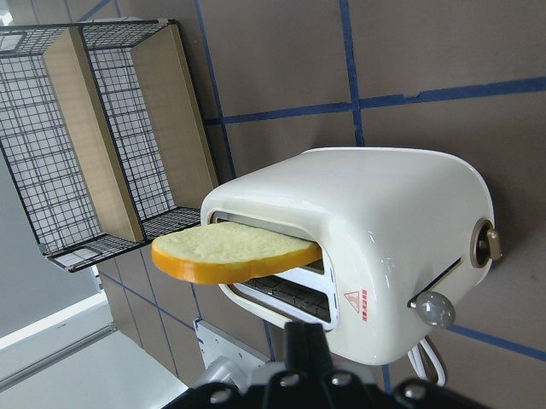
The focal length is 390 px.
depth reading for pixel x=342, y=135: 43.4 cm
depth to pixel x=362, y=42: 38.0 cm
pixel x=254, y=251 depth (from camera): 27.2 cm
